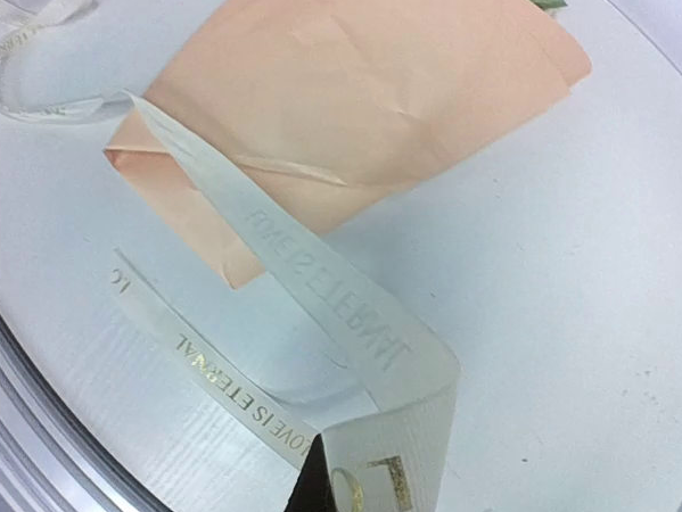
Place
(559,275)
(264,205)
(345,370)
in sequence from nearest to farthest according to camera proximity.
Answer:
(264,205) → (345,370) → (559,275)

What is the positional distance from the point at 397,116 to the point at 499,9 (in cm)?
14.6

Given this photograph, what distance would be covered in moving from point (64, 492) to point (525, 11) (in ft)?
1.61

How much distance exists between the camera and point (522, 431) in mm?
236

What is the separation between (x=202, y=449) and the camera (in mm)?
212

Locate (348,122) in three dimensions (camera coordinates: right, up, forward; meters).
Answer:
(0.005, 0.077, 0.218)

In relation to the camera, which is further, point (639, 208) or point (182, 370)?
point (639, 208)

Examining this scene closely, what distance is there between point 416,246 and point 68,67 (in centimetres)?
32.5

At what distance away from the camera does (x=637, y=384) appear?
0.25 metres

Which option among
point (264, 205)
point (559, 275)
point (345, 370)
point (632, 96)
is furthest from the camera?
point (632, 96)

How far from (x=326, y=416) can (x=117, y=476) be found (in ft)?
0.47

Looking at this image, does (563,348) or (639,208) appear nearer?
(563,348)

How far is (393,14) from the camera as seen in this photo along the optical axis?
0.753ft

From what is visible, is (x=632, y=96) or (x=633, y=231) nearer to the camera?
(x=633, y=231)

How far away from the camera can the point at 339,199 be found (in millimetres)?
216

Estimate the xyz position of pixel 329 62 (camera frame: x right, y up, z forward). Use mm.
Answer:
(-7, 119, 221)

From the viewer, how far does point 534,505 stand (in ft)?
0.74

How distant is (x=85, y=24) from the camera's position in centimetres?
26.6

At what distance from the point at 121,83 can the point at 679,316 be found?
1.739 ft

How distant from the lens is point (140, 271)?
231 millimetres

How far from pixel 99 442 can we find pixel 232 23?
11.77 inches

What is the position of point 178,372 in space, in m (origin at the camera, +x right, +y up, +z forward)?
(-0.100, -0.072, 0.221)

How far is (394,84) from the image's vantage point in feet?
0.74
